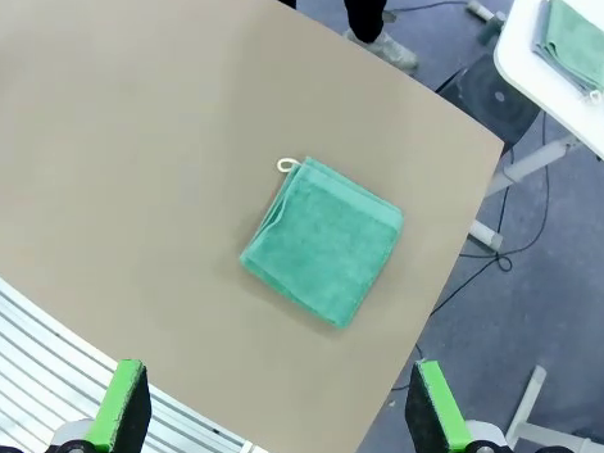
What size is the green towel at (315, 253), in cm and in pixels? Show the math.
Actual size ≈ 18.0 cm
Edges: (290, 298), (356, 185)
Size in pixels = √((356 − 290)² + (298 − 185)²) = 131 px
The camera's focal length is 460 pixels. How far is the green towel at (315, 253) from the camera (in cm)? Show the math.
Distance from the camera = focal length × actual size / size in pixels = 460 × 18.0 / 131 = 63.2 cm
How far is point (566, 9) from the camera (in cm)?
75.7
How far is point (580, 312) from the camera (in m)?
1.649
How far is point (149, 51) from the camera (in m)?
0.661
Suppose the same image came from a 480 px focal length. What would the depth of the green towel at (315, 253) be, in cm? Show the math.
Distance from the camera = focal length × actual size / size in pixels = 480 × 18.0 / 131 = 66.0 cm
